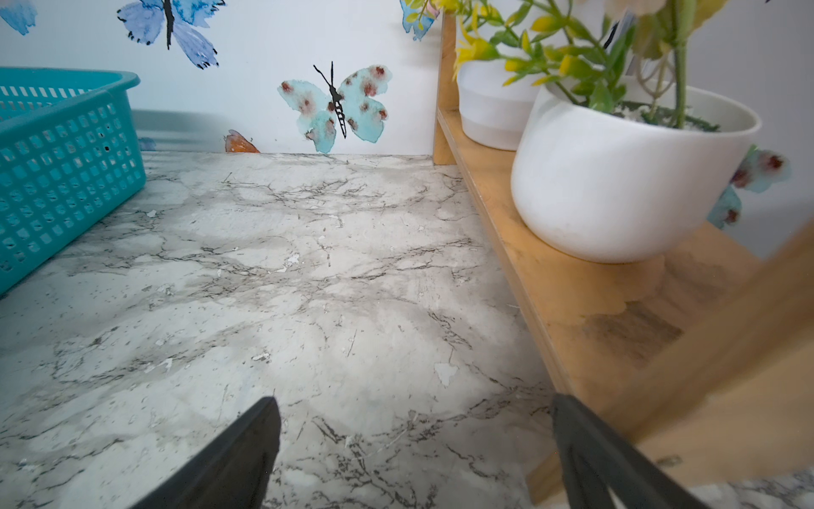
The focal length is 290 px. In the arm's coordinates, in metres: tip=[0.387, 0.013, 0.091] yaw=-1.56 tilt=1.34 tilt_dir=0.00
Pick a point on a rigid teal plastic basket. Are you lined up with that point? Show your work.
Rigid teal plastic basket: at (72, 166)
Where the gripper would land if lowered vertically: (404, 487)
Gap right in the image ≈ -0.305 m
Gap up in the image ≈ 0.198 m
Image right, in the arm's axes = (cos(yaw), sin(yaw)) = (cos(-1.56), sin(-1.56)) = (0.011, -1.000)
Image up, in the arm's axes = (-sin(yaw), cos(yaw)) = (1.000, 0.011)
Move = gap right × image right + gap up × image up = -0.305 × (0.011, -1.000) + 0.198 × (1.000, 0.011) = (0.195, 0.307) m
Goal = tip + move = (0.387, 0.013) + (0.195, 0.307) = (0.582, 0.320) m
Length of the move = √(0.195² + 0.307²) = 0.364 m
Lined up (within 0.02 m)? 0.364 ≥ 0.02, so no
